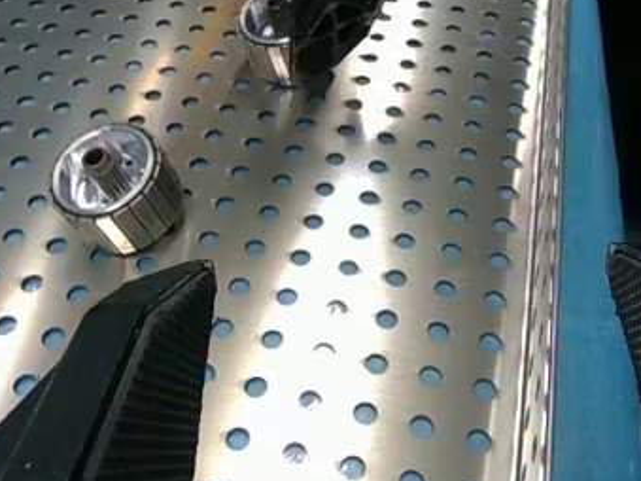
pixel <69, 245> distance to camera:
0.24 m
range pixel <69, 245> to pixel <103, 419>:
0.18 m
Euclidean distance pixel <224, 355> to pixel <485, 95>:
0.14 m
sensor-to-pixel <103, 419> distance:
0.07 m
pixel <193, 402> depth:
0.10 m
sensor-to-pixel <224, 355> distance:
0.22 m
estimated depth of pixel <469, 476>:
0.19 m
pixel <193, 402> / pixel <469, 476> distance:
0.12 m
